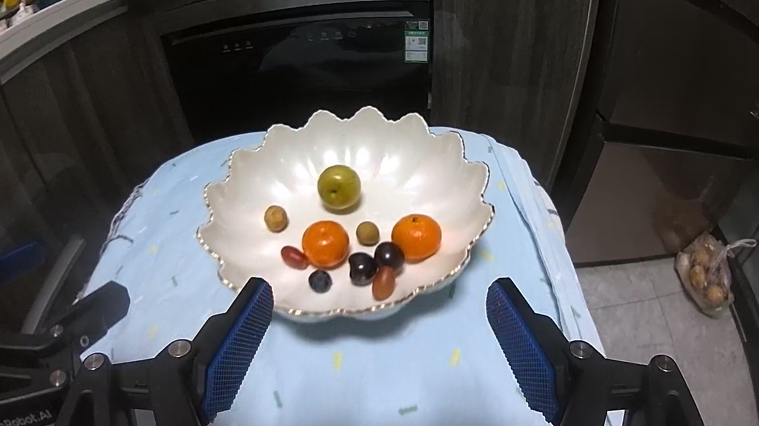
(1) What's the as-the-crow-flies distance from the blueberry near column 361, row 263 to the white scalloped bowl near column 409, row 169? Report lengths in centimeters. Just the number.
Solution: 14.9
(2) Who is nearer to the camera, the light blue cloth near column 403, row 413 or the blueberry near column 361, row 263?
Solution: light blue cloth
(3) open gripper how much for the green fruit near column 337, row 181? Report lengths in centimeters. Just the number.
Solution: 4.6
